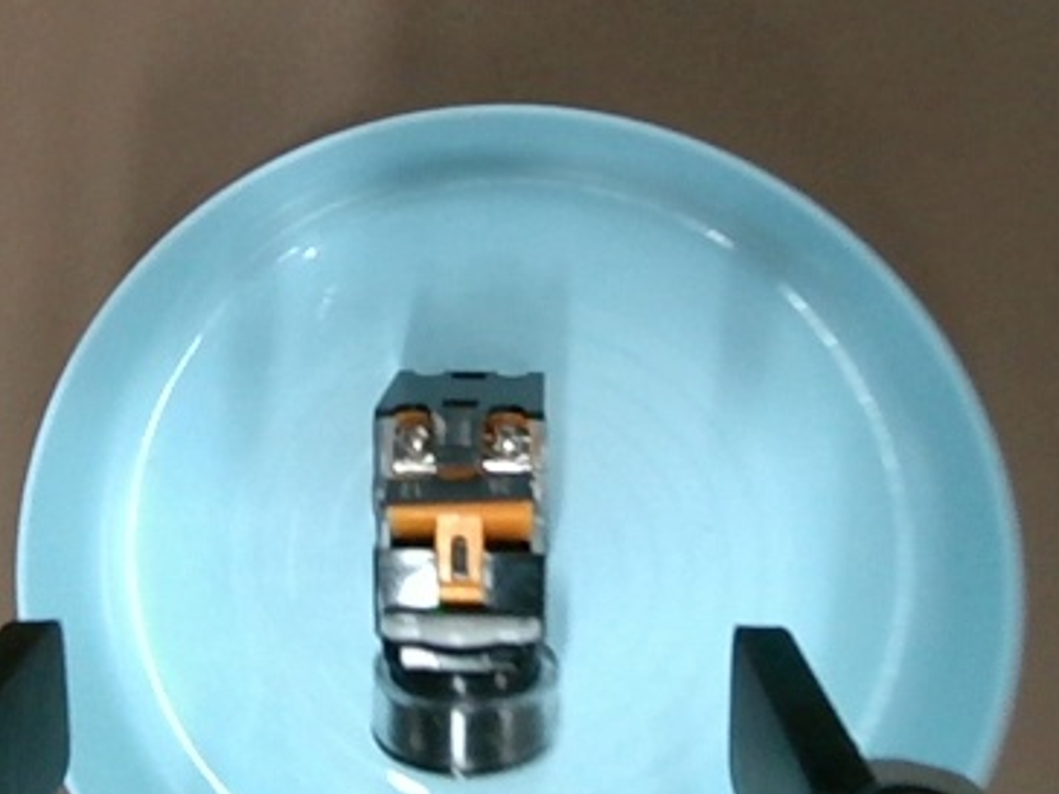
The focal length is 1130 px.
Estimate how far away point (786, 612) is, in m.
0.221
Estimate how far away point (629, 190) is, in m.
0.209
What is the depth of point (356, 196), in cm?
21.3
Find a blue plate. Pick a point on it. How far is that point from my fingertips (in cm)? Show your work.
Where the fingertips would meet: at (400, 688), depth ≈ 16.4 cm
Blue plate: at (775, 455), depth ≈ 21.7 cm
Ahead = object depth - fingertip depth = 21.7 - 16.4 = 5.3 cm
Right of the fingertips ≈ 6.9 cm
Down from the fingertips ≈ -2.5 cm
Straight-line distance = √(ahead² + right² + down²) = √(5.3² + 6.9² + (-2.5)²) = 9.1 cm
